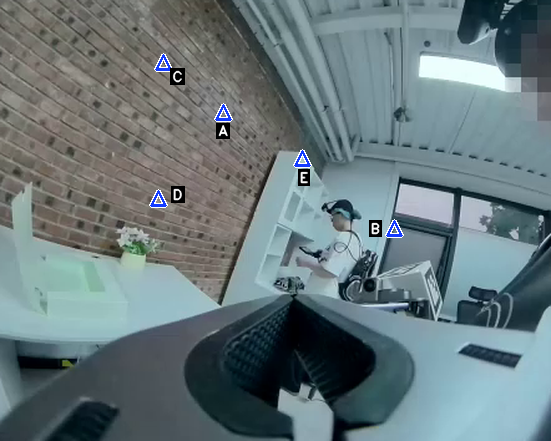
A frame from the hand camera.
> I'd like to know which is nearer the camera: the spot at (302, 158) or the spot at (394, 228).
Pretty sure it's the spot at (302, 158).
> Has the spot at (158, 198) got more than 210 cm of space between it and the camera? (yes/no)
no
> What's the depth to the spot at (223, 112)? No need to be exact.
Approximately 116 cm.
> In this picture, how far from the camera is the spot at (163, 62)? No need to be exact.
Looks like 74 cm.
